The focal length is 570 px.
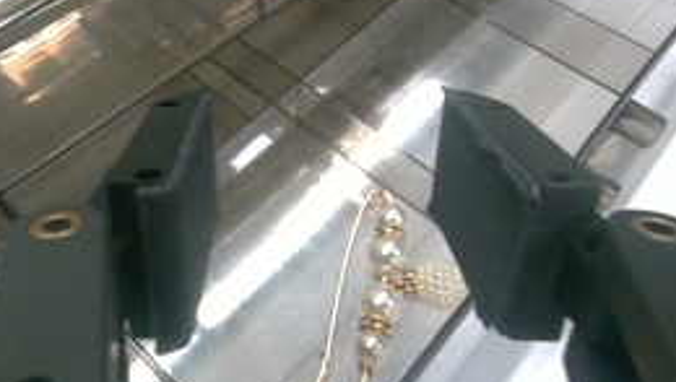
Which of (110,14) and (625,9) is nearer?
(110,14)

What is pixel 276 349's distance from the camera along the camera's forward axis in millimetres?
159

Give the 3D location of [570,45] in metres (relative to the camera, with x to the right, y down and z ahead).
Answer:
(0.090, -0.057, 0.229)

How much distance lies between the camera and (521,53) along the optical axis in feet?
0.744

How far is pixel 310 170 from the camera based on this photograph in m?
0.193

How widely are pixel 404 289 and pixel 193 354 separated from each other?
64mm

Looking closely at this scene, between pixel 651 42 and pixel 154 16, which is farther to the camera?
pixel 651 42

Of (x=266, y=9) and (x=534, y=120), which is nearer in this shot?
(x=266, y=9)

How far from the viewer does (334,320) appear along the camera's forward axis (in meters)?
0.165

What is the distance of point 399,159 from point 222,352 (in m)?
0.087

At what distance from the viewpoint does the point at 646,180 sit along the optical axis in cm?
19.5

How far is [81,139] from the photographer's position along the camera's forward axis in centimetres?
11.2

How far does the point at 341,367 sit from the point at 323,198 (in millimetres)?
55

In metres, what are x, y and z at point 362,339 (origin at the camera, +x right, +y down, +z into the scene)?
(0.007, 0.042, 0.162)

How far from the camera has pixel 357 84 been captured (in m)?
0.210

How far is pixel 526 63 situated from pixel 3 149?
0.616 ft

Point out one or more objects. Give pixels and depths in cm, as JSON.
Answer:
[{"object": "gold safety-pin brooch", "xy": [362, 310], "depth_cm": 16.7}]

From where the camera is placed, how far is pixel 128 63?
10.9 centimetres
